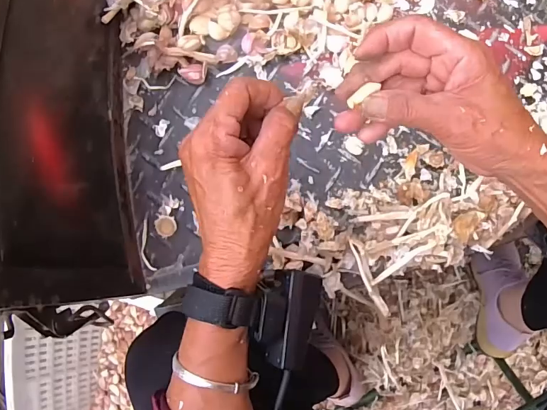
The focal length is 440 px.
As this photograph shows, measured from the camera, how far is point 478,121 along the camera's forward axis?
0.237 metres

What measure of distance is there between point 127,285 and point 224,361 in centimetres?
17.5

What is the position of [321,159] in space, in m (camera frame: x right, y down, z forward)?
(0.047, -0.045, 0.431)

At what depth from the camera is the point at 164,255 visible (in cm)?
43.9

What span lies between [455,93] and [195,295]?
21.2 cm

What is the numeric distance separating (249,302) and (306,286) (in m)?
0.044

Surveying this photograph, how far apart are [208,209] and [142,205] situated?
204 millimetres

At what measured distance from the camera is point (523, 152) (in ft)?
0.781

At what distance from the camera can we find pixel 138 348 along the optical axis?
0.371m

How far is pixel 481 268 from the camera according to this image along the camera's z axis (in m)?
0.694

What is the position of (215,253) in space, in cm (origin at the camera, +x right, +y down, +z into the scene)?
(-3.9, 3.1, 28.0)

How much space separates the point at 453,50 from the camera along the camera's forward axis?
23.5cm

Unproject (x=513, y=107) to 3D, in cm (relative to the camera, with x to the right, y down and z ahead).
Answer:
(14.5, -6.0, 23.4)

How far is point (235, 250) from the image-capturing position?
0.276 meters

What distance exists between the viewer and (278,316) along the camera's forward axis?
28.6 centimetres

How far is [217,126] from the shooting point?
266mm
